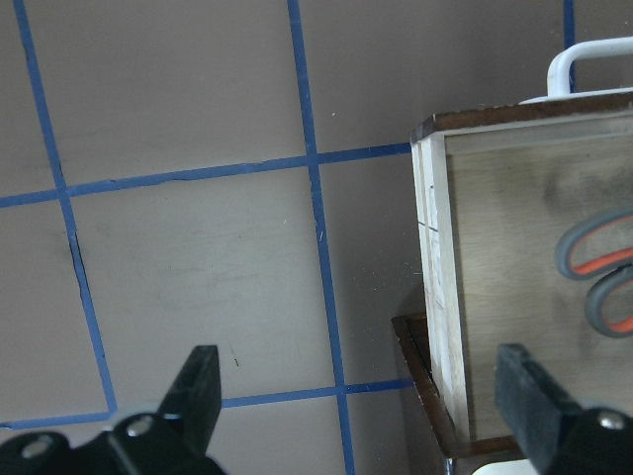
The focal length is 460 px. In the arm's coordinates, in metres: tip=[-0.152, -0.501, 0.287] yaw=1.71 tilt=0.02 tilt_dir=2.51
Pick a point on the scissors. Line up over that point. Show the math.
Scissors: pixel (618, 261)
Going straight down, the gripper lands at: (338, 219)
Error right in the image: about 0.194 m
Error up in the image: about -0.014 m
Image right, in the arm's axes = (cos(yaw), sin(yaw)) = (cos(1.71), sin(1.71)) = (-0.139, 0.990)
Image up, in the arm's axes = (-sin(yaw), cos(yaw)) = (-0.990, -0.139)
Move = error right * image right + error up * image up = 0.194 * (-0.139, 0.990) + (-0.014) * (-0.990, -0.139) = (-0.013, 0.194) m
Target = tip + move = (-0.152, -0.501) + (-0.013, 0.194) = (-0.165, -0.307) m
Distance to move = sqrt((-0.013)^2 + 0.194^2) = 0.194 m
Lined up already (within 0.02 m)? 0.194 >= 0.02, so no
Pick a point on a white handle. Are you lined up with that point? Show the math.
White handle: pixel (616, 47)
Going straight down, the gripper lands at: (338, 219)
Error right in the image: about 0.163 m
Error up in the image: about 0.125 m
Image right, in the arm's axes = (cos(yaw), sin(yaw)) = (cos(1.71), sin(1.71)) = (-0.139, 0.990)
Image up, in the arm's axes = (-sin(yaw), cos(yaw)) = (-0.990, -0.139)
Move = error right * image right + error up * image up = 0.163 * (-0.139, 0.990) + 0.125 * (-0.990, -0.139) = (-0.146, 0.144) m
Target = tip + move = (-0.152, -0.501) + (-0.146, 0.144) = (-0.298, -0.357) m
Distance to move = sqrt((-0.146)^2 + 0.144^2) = 0.205 m
Lined up (within 0.02 m)? 0.205 >= 0.02, so no
